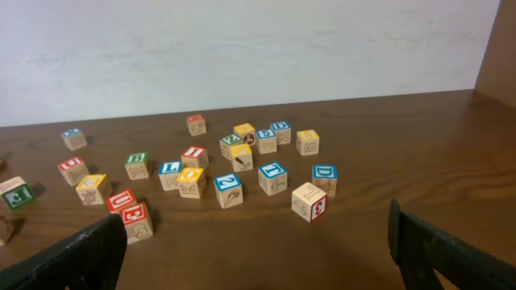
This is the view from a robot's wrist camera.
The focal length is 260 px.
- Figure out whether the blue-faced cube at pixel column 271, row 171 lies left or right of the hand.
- Right.
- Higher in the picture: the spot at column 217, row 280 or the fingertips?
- The fingertips.
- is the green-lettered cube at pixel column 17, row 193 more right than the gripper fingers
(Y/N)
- N.
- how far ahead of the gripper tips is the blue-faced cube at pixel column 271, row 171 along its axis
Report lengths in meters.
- Approx. 0.231 m.
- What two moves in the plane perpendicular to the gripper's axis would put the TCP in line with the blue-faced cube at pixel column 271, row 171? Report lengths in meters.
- Right by 0.019 m, down by 0.108 m.
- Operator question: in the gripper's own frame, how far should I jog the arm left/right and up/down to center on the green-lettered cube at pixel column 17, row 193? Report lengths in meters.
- Left by 0.332 m, down by 0.141 m.
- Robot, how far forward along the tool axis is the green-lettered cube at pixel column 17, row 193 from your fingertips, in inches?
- Approx. 8.8 in.
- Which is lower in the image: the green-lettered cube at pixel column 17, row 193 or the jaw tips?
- The jaw tips.
